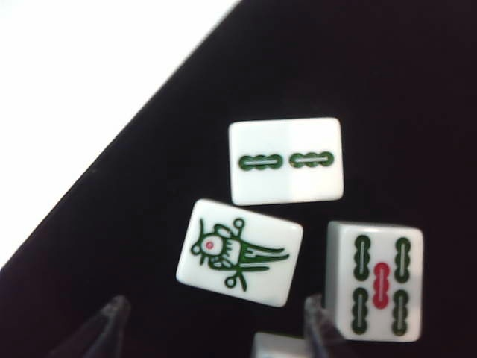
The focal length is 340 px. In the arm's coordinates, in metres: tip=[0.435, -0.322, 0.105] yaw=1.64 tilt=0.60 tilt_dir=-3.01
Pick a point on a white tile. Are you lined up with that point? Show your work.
White tile: at (239, 253)
Spot straight below the gripper: (223, 287)
Error right in the picture ≈ 0.006 m
Error up in the picture ≈ 0.014 m
Picture right, in the arm's axes = (cos(yaw), sin(yaw)) = (cos(1.64), sin(1.64)) = (-0.069, 0.998)
Picture up, in the arm's axes = (-sin(yaw), cos(yaw)) = (-0.998, -0.069)
Move = error right × picture right + error up × picture up = 0.006 × (-0.069, 0.998) + 0.014 × (-0.998, -0.069) = (-0.014, 0.005) m
Target = tip + move = (0.435, -0.322) + (-0.014, 0.005) = (0.421, -0.317) m
Distance to move = √((-0.014)² + 0.005²) = 0.015 m
Lined up (within 0.02 m)? 0.015 < 0.02, so yes
